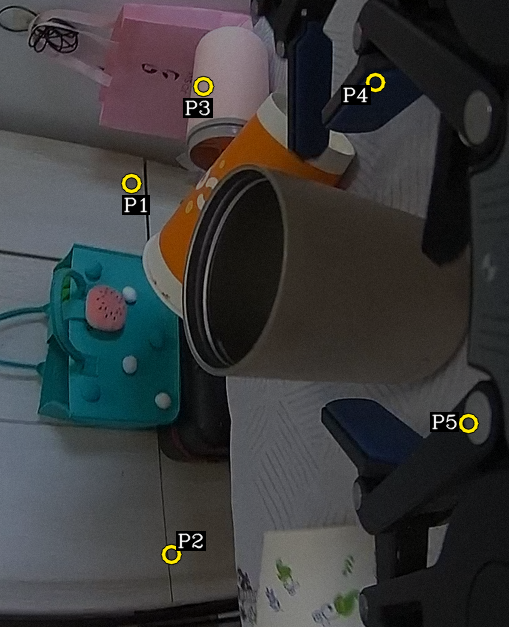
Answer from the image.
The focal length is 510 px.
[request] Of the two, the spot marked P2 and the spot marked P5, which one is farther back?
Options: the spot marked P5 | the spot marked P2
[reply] the spot marked P2
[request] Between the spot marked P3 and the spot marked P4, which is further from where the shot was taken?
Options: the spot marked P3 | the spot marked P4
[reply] the spot marked P3
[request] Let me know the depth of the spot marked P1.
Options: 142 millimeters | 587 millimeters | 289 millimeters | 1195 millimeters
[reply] 1195 millimeters
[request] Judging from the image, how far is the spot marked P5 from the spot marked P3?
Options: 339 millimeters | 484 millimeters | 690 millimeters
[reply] 339 millimeters
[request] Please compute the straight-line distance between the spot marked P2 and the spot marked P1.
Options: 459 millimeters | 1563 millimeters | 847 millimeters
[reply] 847 millimeters
